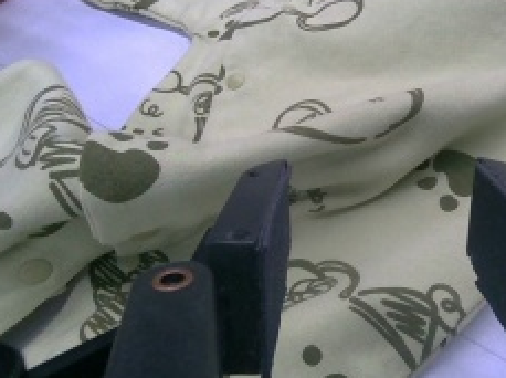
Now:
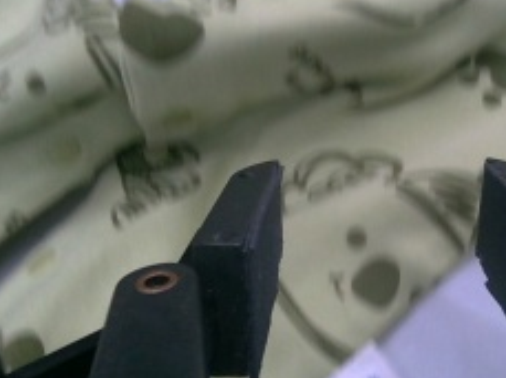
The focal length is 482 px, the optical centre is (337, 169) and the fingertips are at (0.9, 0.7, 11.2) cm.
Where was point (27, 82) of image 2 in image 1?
out of view
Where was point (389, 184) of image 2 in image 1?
[345, 295]
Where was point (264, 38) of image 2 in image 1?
[220, 165]
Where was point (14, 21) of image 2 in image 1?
out of view
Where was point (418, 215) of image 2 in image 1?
[372, 329]
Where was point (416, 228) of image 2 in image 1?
[369, 344]
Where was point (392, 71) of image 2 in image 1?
[350, 181]
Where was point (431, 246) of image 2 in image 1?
[384, 363]
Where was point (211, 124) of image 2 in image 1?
[178, 236]
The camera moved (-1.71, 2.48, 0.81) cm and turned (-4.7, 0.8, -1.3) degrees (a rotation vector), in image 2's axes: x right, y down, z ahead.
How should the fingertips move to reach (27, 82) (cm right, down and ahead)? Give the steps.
Match in image 1: out of view, so can't triangulate
Estimated depth ≈ 13.5 cm
Right of the camera = (x − centre x) × depth ÷ focal length = (27 − 337) × 13.5 ÷ 482 = -8.7 cm
Down from the camera = (y − centre y) × depth ÷ focal length = (82 − 169) × 13.5 ÷ 482 = -2.4 cm
From the fingertips = (right, down, depth) − fingertips = (-8.7, -2.4, 13.5) − (0.9, 0.7, 11.2) = (-9.6, -3.1, 2.3) cm
Between the fingers? no
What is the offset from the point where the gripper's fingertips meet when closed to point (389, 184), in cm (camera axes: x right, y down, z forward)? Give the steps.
Match in image 1: (345, 295)
Lens distortion: small
Without the rotation = (345, 295) rotated by (4.7, -0.8, 1.3) degrees = (336, 254)
Parallax in y = 254 − 184 = 70 px
Pixels from centre = 254 − 169 = 85 px
Depth = (focal length × move down − pixels from centre × move ahead) ÷ parallax = (482 × 2.48 − 85 × 0.81) ÷ 70 = (1195.36 − 68.85) ÷ 70 = 1126.51 ÷ 70 = 16.1 cm
Right of the camera = (x − centre x) × depth ÷ focal length = (389 − 337) × 16.1 ÷ 482 = 1.7 cm
Down from the camera = (y − centre y) × depth ÷ focal length = (184 − 169) × 16.1 ÷ 482 = 0.5 cm
From the fingertips = (right, down, depth) − fingertips = (1.7, 0.5, 16.1) − (0.9, 0.7, 11.2) = (0.8, -0.2, 4.9) cm
Between the fingers? no
